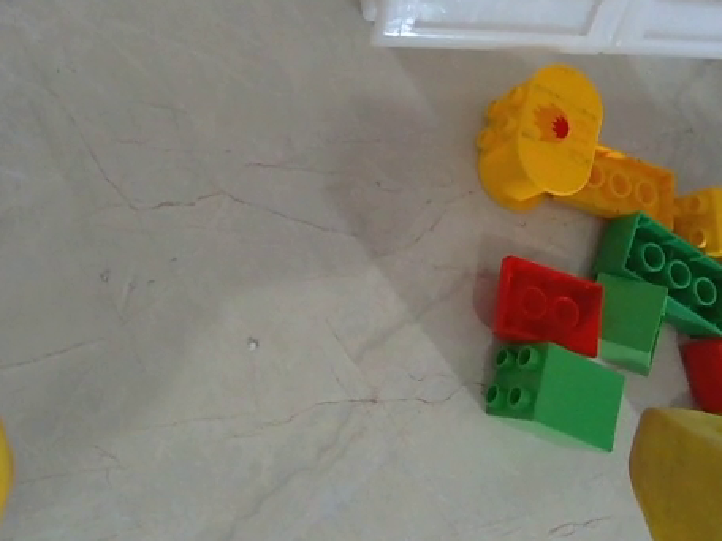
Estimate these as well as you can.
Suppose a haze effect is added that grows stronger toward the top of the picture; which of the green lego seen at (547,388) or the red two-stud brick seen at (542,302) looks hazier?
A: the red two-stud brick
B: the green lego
A: the red two-stud brick
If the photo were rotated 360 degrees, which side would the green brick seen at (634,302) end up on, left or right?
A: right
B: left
A: right
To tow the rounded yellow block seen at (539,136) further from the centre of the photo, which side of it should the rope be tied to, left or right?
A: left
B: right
B: right
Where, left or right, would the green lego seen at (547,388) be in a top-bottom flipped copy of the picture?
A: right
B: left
A: right
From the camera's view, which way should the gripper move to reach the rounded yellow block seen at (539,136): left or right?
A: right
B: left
A: right
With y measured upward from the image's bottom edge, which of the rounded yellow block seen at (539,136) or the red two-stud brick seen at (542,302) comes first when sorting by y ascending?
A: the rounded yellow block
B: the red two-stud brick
B: the red two-stud brick
